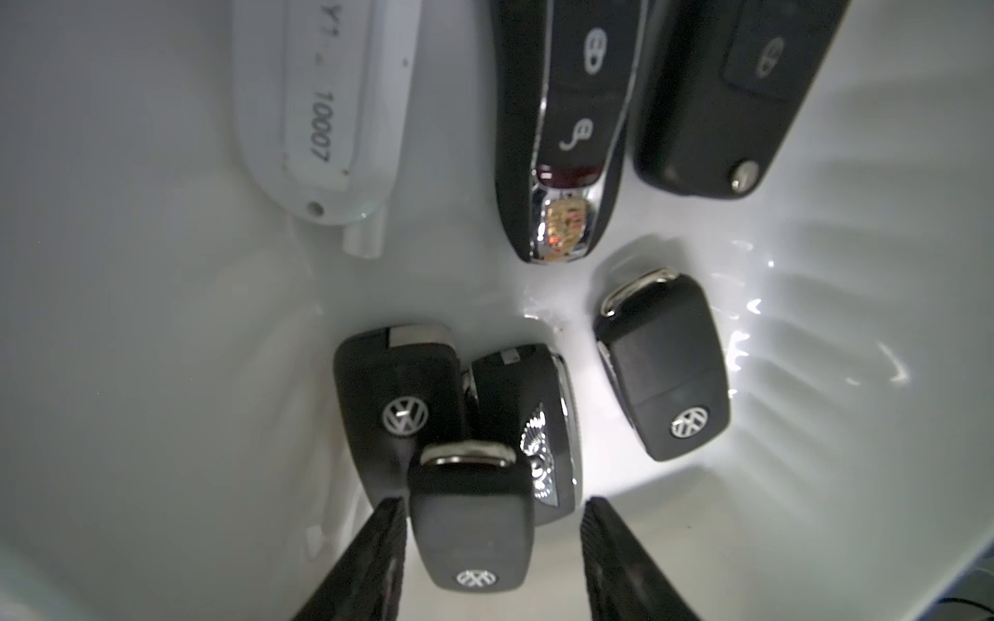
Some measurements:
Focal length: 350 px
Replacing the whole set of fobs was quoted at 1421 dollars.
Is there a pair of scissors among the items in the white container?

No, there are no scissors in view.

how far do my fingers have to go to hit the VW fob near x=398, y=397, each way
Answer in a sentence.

For the jaws to reach the VW fob near x=398, y=397, they need to travel 2.5 cm left, 2.7 cm up and 1.3 cm forward.

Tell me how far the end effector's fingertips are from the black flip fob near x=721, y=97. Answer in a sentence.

Distance from the claw tips to the black flip fob near x=721, y=97 is estimated at 10.8 cm.

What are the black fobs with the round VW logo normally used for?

Locking, unlocking and starting a car

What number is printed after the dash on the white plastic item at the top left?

10007

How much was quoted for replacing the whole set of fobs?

1421 dollars

